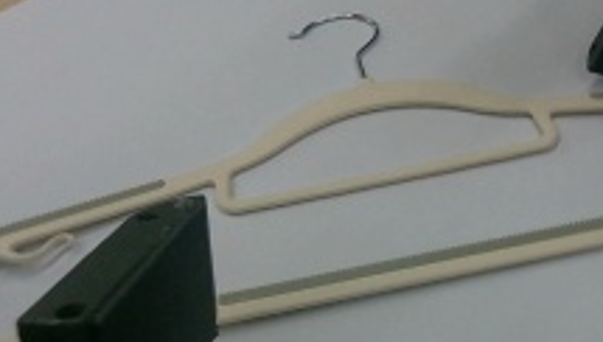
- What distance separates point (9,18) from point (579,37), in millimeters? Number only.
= 374
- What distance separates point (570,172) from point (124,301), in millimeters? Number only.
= 214
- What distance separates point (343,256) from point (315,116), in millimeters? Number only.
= 89
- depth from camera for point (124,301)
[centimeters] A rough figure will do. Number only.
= 7
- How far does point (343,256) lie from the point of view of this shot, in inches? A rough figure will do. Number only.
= 9
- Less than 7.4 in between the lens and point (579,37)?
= No.
